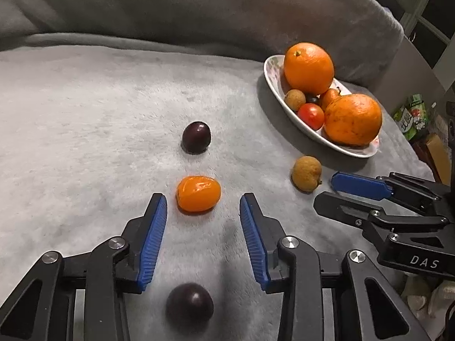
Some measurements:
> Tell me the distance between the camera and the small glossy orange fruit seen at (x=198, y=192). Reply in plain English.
About 0.137 metres from the camera.
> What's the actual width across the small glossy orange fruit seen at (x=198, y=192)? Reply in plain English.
I'd say 0.028 metres.
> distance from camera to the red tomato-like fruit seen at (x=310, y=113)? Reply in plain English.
About 0.221 metres.
